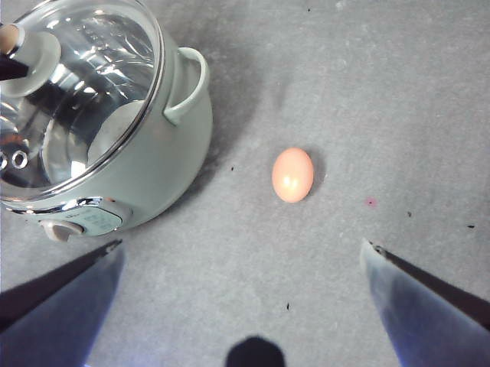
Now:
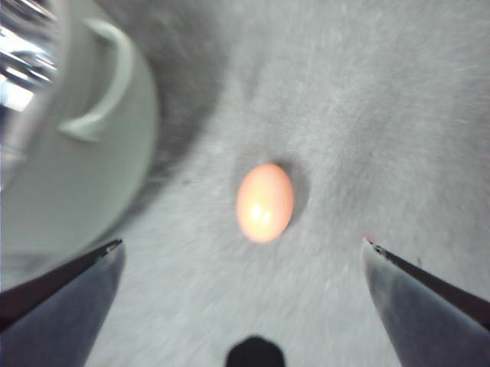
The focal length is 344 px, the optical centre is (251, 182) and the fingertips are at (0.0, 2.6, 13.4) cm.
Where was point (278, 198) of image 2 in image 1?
[302, 170]
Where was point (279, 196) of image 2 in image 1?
[303, 169]
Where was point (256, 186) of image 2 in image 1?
[286, 162]
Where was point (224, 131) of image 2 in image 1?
[260, 132]
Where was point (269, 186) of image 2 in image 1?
[296, 162]
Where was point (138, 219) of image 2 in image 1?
[195, 197]
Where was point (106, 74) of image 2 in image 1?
[188, 81]
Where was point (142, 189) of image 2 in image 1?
[199, 176]
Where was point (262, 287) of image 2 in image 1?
[292, 238]
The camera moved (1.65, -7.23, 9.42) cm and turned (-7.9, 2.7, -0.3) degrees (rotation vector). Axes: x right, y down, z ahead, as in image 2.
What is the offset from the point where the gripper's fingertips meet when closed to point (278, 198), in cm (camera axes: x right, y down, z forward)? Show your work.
Match in image 1: (302, 170)
Lens distortion: small
Corrected for the turn = (302, 170) rotated by (7.9, -2.7, 0.3) degrees = (286, 122)
Disparity in y = 122 - 198 = -76 px
Pixels from centre = 122 - 182 = -60 px
Depth = (focal length · move down - pixels from centre · move ahead) / disparity = (344 · (-7.23) - (-60) · 9.42) / (-76) = (-2487.12 - (-565.2)) / (-76) = -1921.92 / (-76) = 25.3 cm
Right of the camera = (x - centre x) · depth / focal length = (278 - 251) · 25.3 / 344 = 2.0 cm
Down from the camera = (y - centre y) · depth / focal length = (198 - 182) · 25.3 / 344 = 1.2 cm
From the fingertips = (right, down, depth) - fingertips = (2.0, 1.2, 25.3) - (0.0, 2.6, 13.4) = (2.0, -1.4, 11.9) cm
Between the fingers? no
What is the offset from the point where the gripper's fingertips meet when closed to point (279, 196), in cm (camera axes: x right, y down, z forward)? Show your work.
Match in image 1: (303, 169)
Lens distortion: small
Corrected for the turn = (303, 169) rotated by (7.9, -2.7, 0.3) degrees = (287, 121)
Disparity in y = 121 - 196 = -75 px
Pixels from centre = 121 - 182 = -61 px
Depth = (focal length · move down - pixels from centre · move ahead) / disparity = (344 · (-7.23) - (-61) · 9.42) / (-75) = (-2487.12 - (-574.62)) / (-75) = -1912.5 / (-75) = 25.5 cm
Right of the camera = (x - centre x) · depth / focal length = (279 - 251) · 25.5 / 344 = 2.1 cm
Down from the camera = (y - centre y) · depth / focal length = (196 - 182) · 25.5 / 344 = 1.0 cm
From the fingertips = (right, down, depth) - fingertips = (2.1, 1.0, 25.5) - (0.0, 2.6, 13.4) = (2.1, -1.6, 12.1) cm
Between the fingers? no
